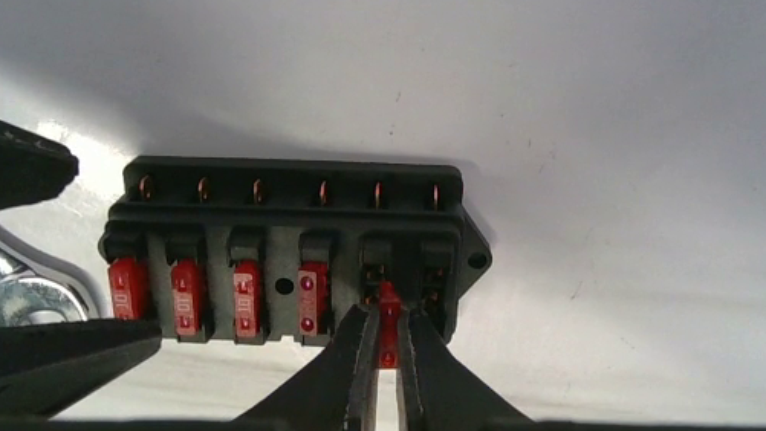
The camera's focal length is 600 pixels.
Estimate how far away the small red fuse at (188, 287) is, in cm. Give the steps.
True size ≈ 2.0 cm
Edge pixels: (188, 260), (188, 337)
Size in pixels = 337 − 260 = 77 px
Distance = focal length × true size / size in pixels = 600 × 2.0 / 77 = 15.6 cm
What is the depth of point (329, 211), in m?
0.151
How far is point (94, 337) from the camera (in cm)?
11.2
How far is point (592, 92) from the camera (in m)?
0.163
